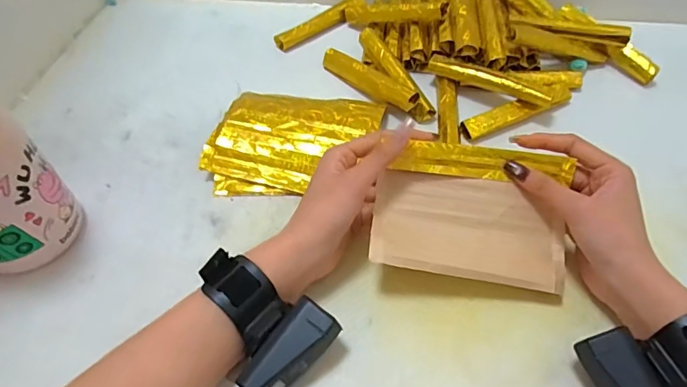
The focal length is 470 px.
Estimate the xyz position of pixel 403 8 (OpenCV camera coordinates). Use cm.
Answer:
(6.8, -20.9, 53.1)

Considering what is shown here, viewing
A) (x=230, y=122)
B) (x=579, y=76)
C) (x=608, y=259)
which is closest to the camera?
(x=608, y=259)

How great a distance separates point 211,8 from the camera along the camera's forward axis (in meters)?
0.618

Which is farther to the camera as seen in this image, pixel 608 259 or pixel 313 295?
pixel 313 295

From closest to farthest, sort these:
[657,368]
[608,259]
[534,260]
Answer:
1. [657,368]
2. [608,259]
3. [534,260]

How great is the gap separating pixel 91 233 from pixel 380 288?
0.835ft

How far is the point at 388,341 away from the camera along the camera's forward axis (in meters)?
0.347

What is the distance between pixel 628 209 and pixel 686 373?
0.111 metres

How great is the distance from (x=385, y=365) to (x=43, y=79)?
1.592ft

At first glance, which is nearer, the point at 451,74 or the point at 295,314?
the point at 295,314

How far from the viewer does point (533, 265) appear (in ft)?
1.169

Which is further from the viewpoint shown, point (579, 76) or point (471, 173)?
point (579, 76)

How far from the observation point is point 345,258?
1.265 feet

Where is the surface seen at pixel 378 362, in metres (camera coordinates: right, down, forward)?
(0.025, 0.121, 0.337)

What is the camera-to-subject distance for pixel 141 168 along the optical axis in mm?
464

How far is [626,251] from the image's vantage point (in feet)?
1.046

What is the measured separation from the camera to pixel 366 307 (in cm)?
36.4

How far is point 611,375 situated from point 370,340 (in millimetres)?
159

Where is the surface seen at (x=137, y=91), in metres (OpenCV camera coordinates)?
(-0.224, -0.111, 0.522)

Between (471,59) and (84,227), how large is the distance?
411 mm

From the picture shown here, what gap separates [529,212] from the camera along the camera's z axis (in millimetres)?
370

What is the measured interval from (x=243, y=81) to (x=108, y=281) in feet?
0.841

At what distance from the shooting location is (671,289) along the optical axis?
303mm
